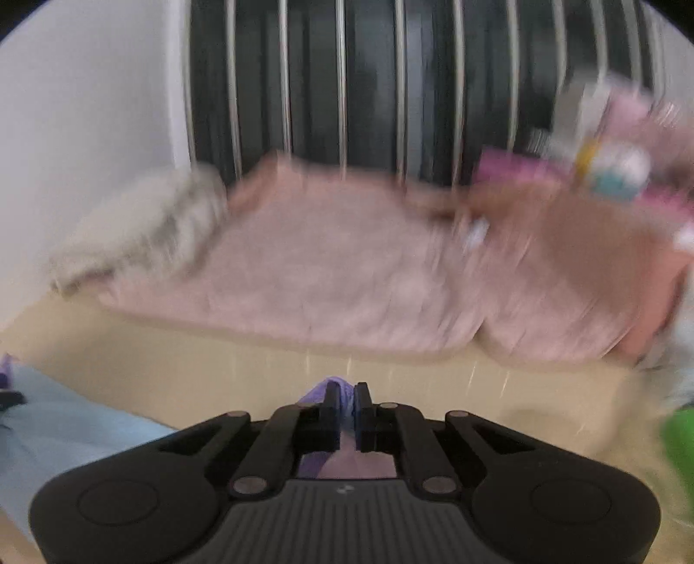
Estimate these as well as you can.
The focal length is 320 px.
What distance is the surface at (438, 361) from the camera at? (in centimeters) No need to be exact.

26 centimeters

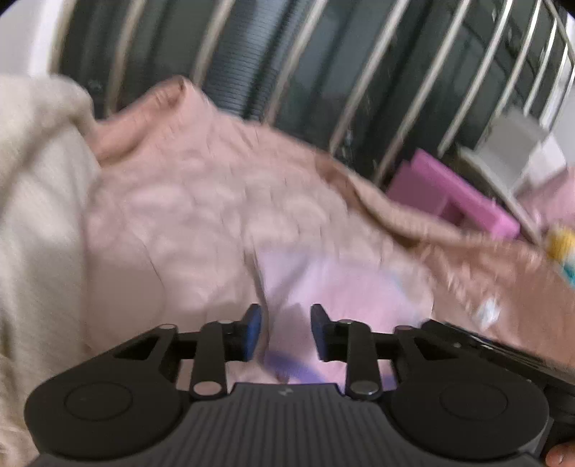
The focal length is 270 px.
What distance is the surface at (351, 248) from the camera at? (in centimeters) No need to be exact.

31 centimeters

